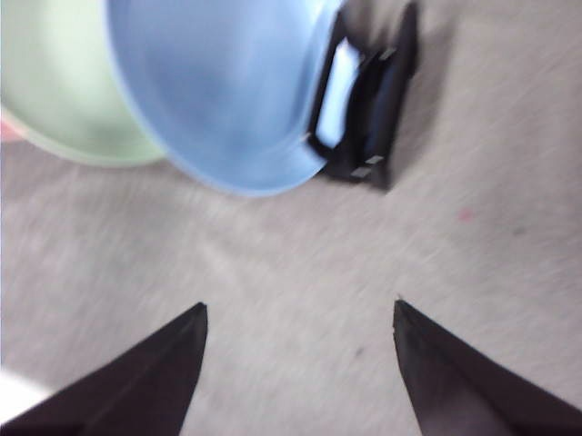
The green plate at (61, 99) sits 291 millimetres from the gripper's fingertips.
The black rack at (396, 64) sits 205 millimetres from the gripper's fingertips.
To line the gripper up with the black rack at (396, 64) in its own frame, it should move 64 millimetres right and 68 millimetres up.
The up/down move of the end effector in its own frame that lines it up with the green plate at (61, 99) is 42 millimetres up.
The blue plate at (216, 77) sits 218 millimetres from the gripper's fingertips.
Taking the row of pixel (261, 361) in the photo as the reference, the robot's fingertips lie above it.
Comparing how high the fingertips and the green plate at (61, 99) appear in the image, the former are lower.
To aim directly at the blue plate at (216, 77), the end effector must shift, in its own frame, up.
